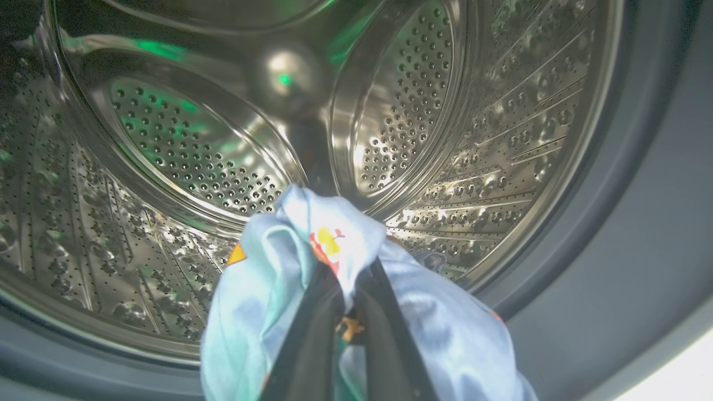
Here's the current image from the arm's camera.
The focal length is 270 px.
Operator: I need to know: is the surface at column 601, row 317 nearer the camera than the surface at column 467, row 60 is?
Robot: Yep.
Operator: I need to know: is the surface at column 595, row 179 nearer the camera than the surface at column 434, row 165 is?
Robot: Yep.
Operator: I need to know: is the surface at column 388, row 166 nearer the camera than the surface at column 634, row 336 is?
Robot: Nope.
Operator: What's the range from the camera to the surface at column 477, row 149? (in meters)
Robot: 0.323m.
Operator: how far is it the surface at column 477, row 149 to the surface at column 634, row 336
(in meters)
Robot: 0.253m.
Operator: The surface at column 595, row 179 and the surface at column 467, row 60: distance? (in meters)
Robot: 0.236m.
Operator: how far between the surface at column 601, row 317 and the surface at column 434, row 165
(in meters)
Robot: 0.277m.
